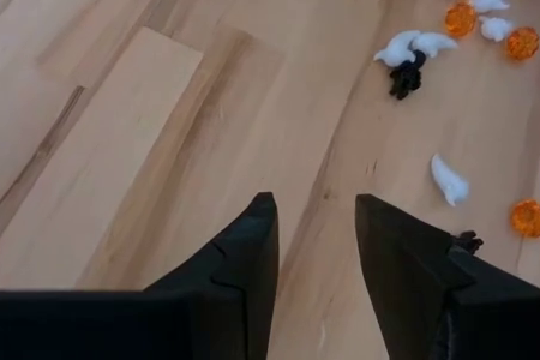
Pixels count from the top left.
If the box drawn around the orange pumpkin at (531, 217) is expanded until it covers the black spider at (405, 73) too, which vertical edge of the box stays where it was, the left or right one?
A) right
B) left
A
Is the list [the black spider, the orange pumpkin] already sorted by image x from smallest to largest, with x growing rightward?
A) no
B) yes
B
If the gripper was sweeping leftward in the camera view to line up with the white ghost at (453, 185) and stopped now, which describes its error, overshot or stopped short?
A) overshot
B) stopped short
A
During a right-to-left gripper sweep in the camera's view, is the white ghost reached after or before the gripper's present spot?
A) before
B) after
A
